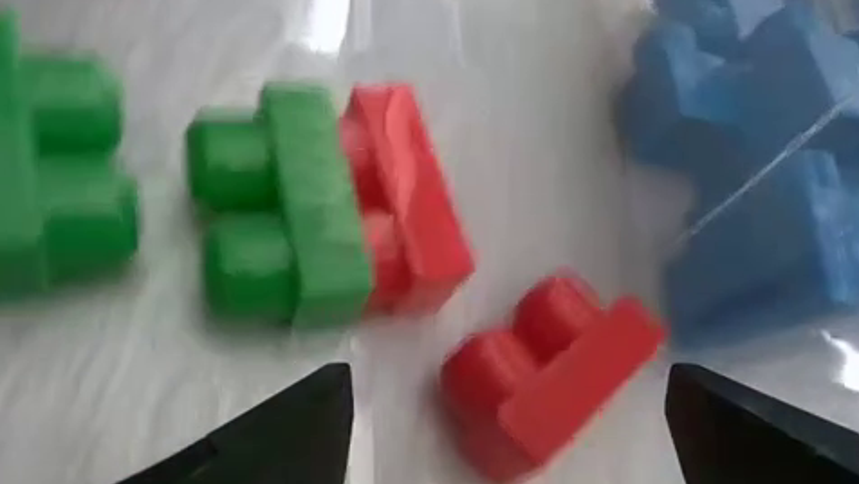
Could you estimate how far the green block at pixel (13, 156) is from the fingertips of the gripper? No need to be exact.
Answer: 12 cm
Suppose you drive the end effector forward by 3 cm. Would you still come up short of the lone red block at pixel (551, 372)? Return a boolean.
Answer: true
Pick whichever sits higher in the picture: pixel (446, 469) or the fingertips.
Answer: the fingertips
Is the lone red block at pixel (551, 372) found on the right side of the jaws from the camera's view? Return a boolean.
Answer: true
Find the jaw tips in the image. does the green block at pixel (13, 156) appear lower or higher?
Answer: higher
